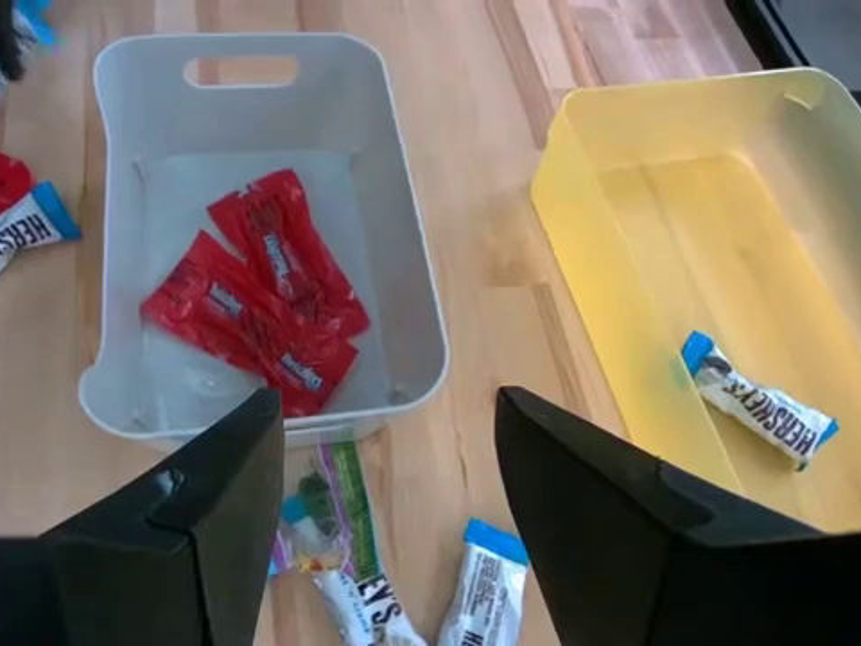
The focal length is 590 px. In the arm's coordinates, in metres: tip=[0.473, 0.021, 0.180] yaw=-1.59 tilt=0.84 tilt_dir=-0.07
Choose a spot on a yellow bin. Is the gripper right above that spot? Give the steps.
Yellow bin: pixel (856, 180)
Spot straight below the gripper: (349, 532)
Error right in the picture ≈ 0.298 m
Error up in the picture ≈ 0.198 m
Picture right, in the arm's axes = (cos(yaw), sin(yaw)) = (cos(-1.59), sin(-1.59)) = (-0.019, -1.000)
Picture up, in the arm's axes = (-sin(yaw), cos(yaw)) = (1.000, -0.019)
Move = error right × picture right + error up × picture up = 0.298 × (-0.019, -1.000) + 0.198 × (1.000, -0.019) = (0.192, -0.302) m
Target = tip + move = (0.473, 0.021) + (0.192, -0.302) = (0.665, -0.281) m
Length of the move = √(0.192² + (-0.302)²) = 0.358 m
Lined up (within 0.02 m)? 0.358 ≥ 0.02, so no
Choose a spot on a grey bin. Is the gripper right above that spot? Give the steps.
Grey bin: pixel (411, 270)
Spot straight below the gripper: (349, 532)
Error right in the picture ≈ 0.024 m
Error up in the picture ≈ 0.105 m
Picture right, in the arm's axes = (cos(yaw), sin(yaw)) = (cos(-1.59), sin(-1.59)) = (-0.019, -1.000)
Picture up, in the arm's axes = (-sin(yaw), cos(yaw)) = (1.000, -0.019)
Move = error right × picture right + error up × picture up = 0.024 × (-0.019, -1.000) + 0.105 × (1.000, -0.019) = (0.105, -0.026) m
Target = tip + move = (0.473, 0.021) + (0.105, -0.026) = (0.578, -0.005) m
Length of the move = √(0.105² + (-0.026)²) = 0.108 m
Lined up (within 0.02 m)? 0.108 ≥ 0.02, so no
